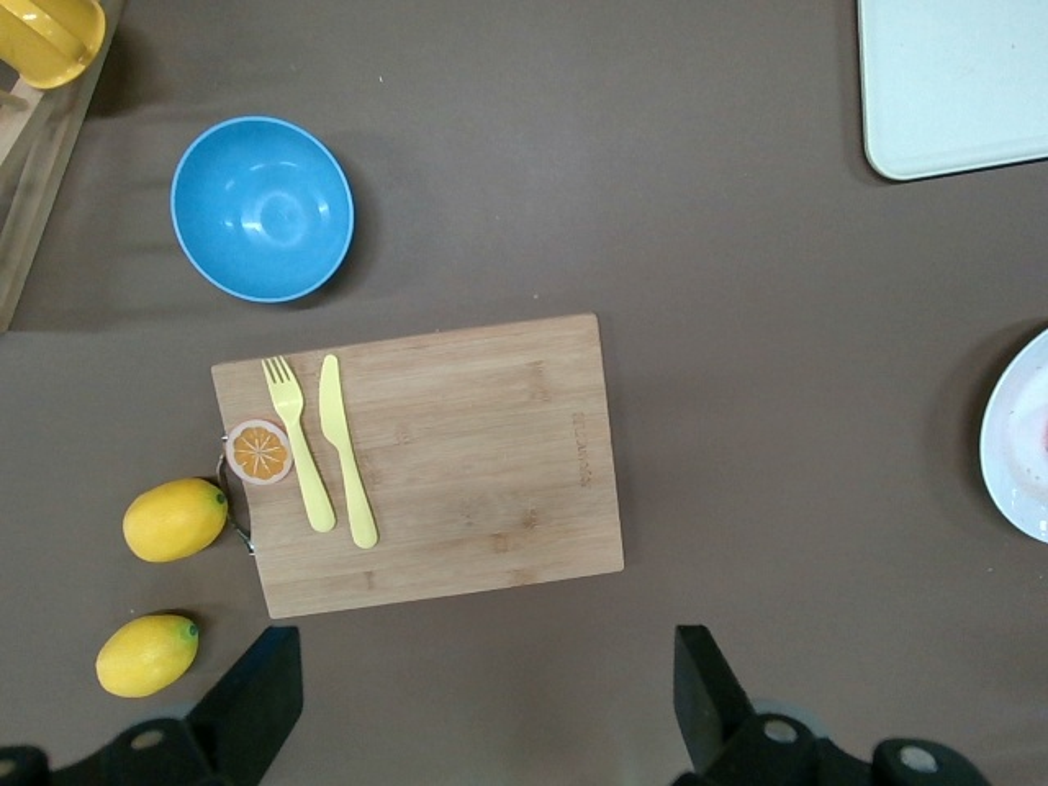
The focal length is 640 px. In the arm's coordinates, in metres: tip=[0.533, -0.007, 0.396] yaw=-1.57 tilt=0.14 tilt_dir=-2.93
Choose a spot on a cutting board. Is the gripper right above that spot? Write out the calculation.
Cutting board: at (478, 424)
Spot straight below the gripper: (503, 372)
Error right in the image ≈ -0.023 m
Error up in the image ≈ -0.045 m
Image right, in the arm's axes = (cos(yaw), sin(yaw)) = (cos(-1.57), sin(-1.57)) = (0.001, -1.000)
Image up, in the arm's axes = (-sin(yaw), cos(yaw)) = (1.000, 0.001)
Move = error right × image right + error up × image up = -0.023 × (0.001, -1.000) + (-0.045) × (1.000, 0.001) = (-0.045, 0.023) m
Goal = tip + move = (0.533, -0.007) + (-0.045, 0.023) = (0.488, 0.016) m
Distance to move = √((-0.045)² + 0.023²) = 0.051 m
Lined up (within 0.02 m)? 0.051 ≥ 0.02, so no
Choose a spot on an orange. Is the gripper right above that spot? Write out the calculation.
Orange: at (256, 446)
Spot straight below the gripper: (503, 372)
Error right in the image ≈ -0.215 m
Error up in the image ≈ -0.057 m
Image right, in the arm's axes = (cos(yaw), sin(yaw)) = (cos(-1.57), sin(-1.57)) = (0.001, -1.000)
Image up, in the arm's axes = (-sin(yaw), cos(yaw)) = (1.000, 0.001)
Move = error right × image right + error up × image up = -0.215 × (0.001, -1.000) + (-0.057) × (1.000, 0.001) = (-0.057, 0.215) m
Goal = tip + move = (0.533, -0.007) + (-0.057, 0.215) = (0.476, 0.208) m
Distance to move = √((-0.057)² + 0.215²) = 0.222 m
Lined up (within 0.02 m)? 0.222 ≥ 0.02, so no
